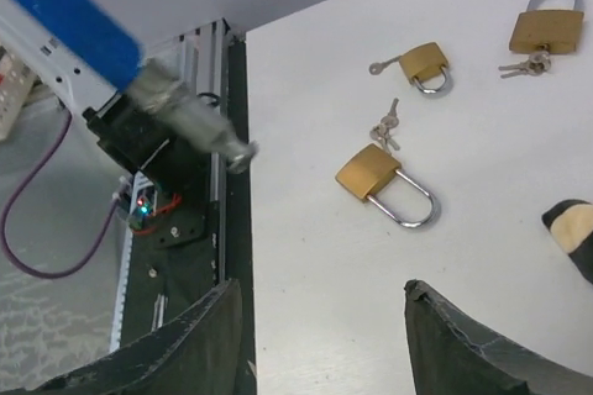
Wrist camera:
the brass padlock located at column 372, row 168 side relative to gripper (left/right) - right
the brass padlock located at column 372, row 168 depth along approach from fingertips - 0.287 m
